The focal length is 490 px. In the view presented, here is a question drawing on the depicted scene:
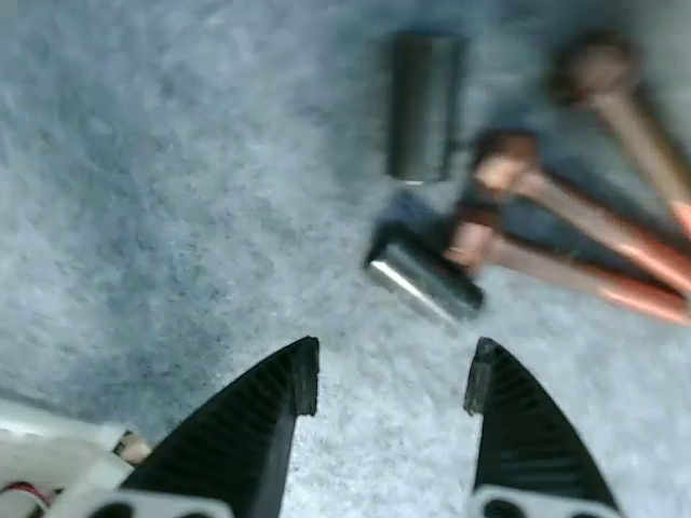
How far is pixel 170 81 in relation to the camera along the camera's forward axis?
0.129m

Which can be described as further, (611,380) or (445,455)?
(445,455)

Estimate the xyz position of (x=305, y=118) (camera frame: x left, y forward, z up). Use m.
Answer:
(0.014, 0.131, 0.038)

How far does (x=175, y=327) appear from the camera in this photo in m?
0.167

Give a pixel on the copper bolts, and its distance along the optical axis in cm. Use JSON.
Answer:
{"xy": [604, 232], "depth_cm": 13.2}

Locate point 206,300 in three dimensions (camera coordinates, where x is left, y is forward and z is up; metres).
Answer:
(0.050, 0.161, -0.014)

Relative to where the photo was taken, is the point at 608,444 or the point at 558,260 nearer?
the point at 558,260

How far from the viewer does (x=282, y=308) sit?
0.526 feet

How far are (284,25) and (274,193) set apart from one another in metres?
0.044

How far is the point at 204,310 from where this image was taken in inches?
6.42

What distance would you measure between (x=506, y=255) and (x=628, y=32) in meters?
0.061

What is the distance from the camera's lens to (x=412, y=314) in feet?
0.518

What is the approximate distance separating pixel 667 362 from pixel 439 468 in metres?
0.090

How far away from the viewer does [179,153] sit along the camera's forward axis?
0.138 metres

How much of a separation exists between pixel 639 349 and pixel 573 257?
4.4 centimetres

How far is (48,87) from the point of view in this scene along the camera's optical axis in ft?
0.434

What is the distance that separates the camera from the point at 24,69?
0.131m
